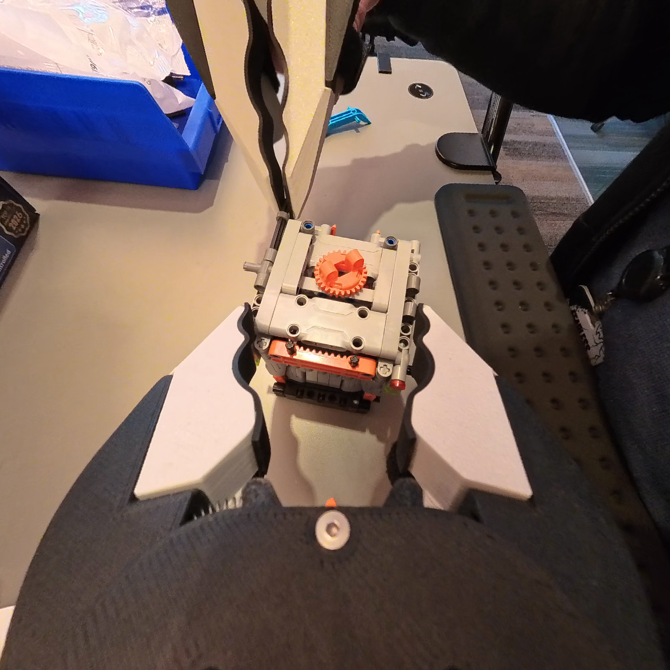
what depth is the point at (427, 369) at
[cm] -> roughly 9.3 cm
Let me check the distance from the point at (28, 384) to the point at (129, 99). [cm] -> roughly 23.1 cm
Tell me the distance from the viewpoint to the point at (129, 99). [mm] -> roughly 211 mm
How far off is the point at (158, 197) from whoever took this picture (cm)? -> roughly 29.3 cm
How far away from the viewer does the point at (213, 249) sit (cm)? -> roughly 27.5 cm
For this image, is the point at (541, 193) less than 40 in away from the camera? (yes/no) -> no
